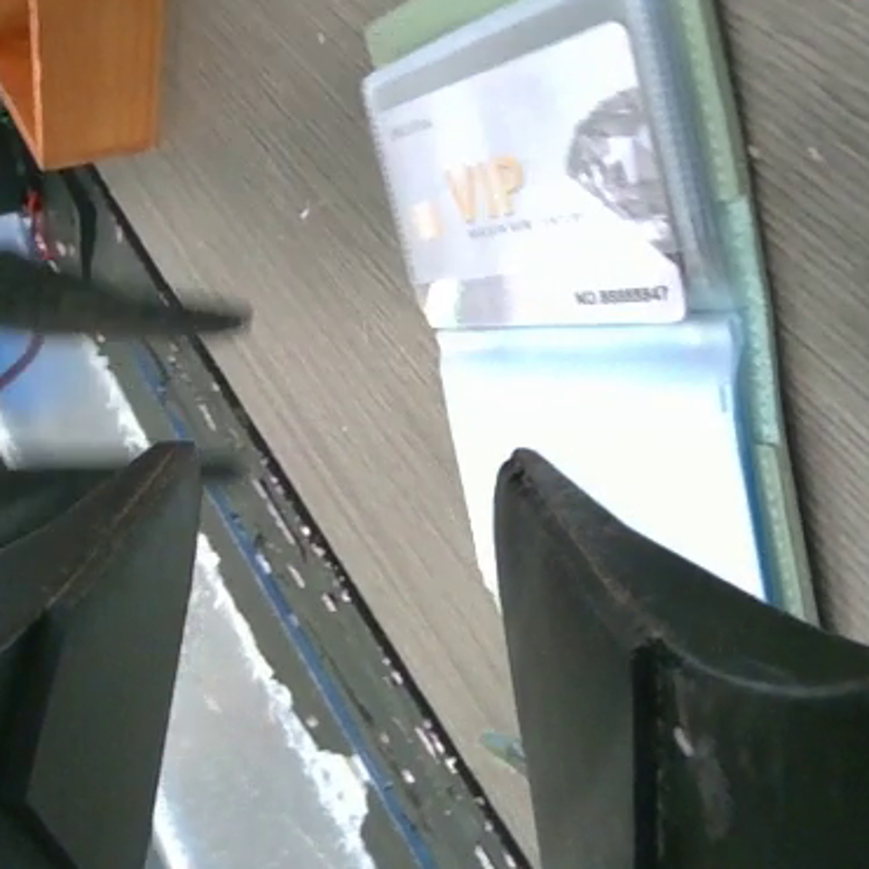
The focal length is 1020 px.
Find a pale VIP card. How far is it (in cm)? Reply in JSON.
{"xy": [528, 193], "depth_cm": 20.5}
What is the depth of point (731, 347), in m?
0.175
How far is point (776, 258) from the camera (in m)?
0.172
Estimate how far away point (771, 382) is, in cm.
17.5
